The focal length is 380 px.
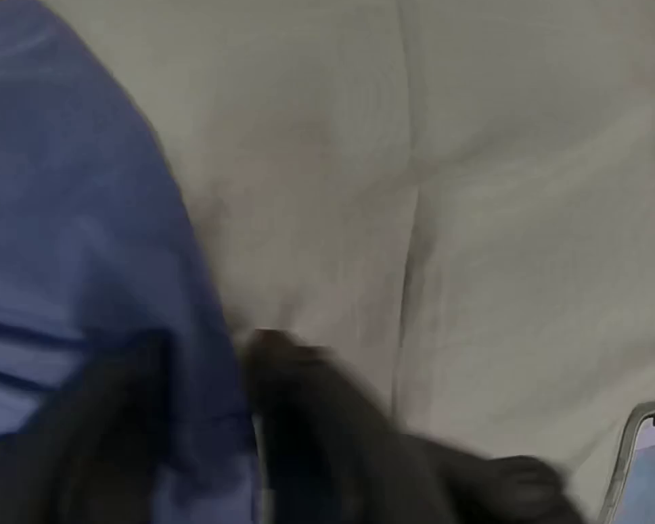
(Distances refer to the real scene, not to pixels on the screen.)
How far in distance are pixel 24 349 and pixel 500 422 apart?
16.6 centimetres

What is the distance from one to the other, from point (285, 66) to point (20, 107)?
11.1 cm

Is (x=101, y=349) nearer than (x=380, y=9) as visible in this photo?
Yes

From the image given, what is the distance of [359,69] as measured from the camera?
14.6cm

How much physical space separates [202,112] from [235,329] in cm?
7.8

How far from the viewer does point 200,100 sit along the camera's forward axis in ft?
0.416

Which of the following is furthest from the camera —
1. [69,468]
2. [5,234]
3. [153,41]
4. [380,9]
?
[380,9]

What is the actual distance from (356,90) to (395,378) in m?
0.107

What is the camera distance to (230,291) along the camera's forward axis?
0.117 meters

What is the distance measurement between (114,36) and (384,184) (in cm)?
12.8

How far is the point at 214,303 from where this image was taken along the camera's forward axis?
0.115 meters

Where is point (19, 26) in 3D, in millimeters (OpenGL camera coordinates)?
(-139, 107, -112)

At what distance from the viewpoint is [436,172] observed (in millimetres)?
143

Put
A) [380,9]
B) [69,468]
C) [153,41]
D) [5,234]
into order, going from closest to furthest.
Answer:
1. [69,468]
2. [5,234]
3. [153,41]
4. [380,9]

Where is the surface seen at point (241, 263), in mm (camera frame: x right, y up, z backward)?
(-27, -1, -119)

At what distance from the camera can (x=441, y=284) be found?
0.440 ft

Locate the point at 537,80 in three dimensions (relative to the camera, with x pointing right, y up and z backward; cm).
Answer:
(11.5, 8.3, -17.0)

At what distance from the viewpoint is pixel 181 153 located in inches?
4.77

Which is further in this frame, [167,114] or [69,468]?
[167,114]

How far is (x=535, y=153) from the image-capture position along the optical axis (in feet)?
0.515

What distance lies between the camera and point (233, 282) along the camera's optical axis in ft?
0.386

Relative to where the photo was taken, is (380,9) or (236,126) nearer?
(236,126)

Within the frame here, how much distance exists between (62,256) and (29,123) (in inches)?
2.29
